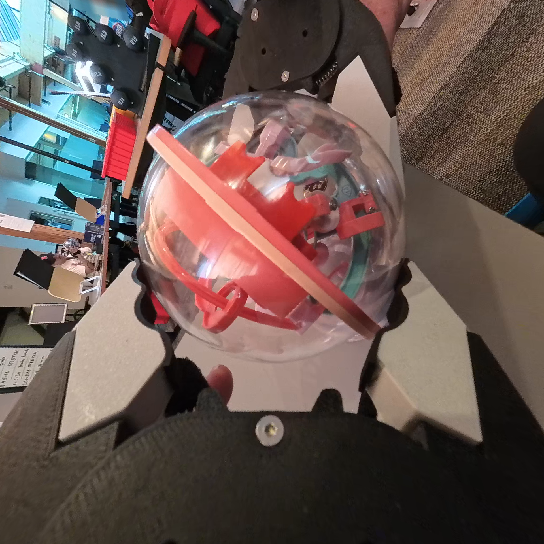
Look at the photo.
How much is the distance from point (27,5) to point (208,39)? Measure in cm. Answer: They're about 759.7 cm apart.
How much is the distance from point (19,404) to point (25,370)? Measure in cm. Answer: They're about 161.3 cm apart.
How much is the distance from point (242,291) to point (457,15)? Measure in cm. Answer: They're about 139.4 cm apart.
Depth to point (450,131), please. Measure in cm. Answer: It's 79.9 cm away.
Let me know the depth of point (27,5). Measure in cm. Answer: Looks like 487.4 cm.
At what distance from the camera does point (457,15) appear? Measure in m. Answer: That's 0.839 m.
